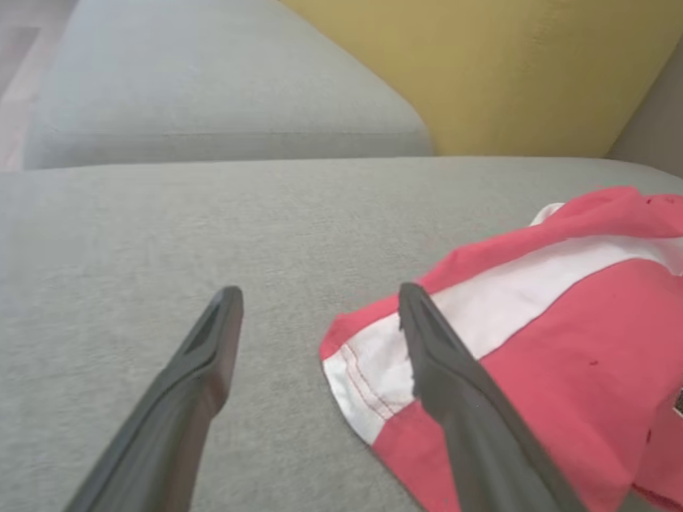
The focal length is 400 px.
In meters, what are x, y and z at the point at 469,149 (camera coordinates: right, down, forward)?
(0.202, -0.169, 0.642)

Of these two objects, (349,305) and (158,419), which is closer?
(158,419)

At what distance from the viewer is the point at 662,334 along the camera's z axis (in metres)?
0.169

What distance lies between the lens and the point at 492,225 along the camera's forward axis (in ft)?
1.053

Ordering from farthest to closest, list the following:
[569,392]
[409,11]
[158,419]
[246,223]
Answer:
1. [409,11]
2. [246,223]
3. [569,392]
4. [158,419]

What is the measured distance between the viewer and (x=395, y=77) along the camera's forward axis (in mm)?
766

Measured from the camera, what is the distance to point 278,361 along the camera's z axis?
0.189 meters

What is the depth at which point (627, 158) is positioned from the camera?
71.2 centimetres

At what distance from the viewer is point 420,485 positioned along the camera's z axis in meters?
0.156

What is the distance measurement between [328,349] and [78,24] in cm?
83.3

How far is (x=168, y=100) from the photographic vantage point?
0.474m

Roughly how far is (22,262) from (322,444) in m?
0.192

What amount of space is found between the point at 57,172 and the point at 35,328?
0.552 ft

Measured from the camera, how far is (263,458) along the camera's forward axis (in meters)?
0.155

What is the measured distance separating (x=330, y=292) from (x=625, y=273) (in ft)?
0.480

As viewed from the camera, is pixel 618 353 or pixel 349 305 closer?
pixel 618 353

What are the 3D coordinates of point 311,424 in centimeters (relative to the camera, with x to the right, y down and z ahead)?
(-1.3, 7.3, 16.9)

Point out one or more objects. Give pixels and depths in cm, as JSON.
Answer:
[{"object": "shorts", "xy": [577, 343], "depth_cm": 17.0}]
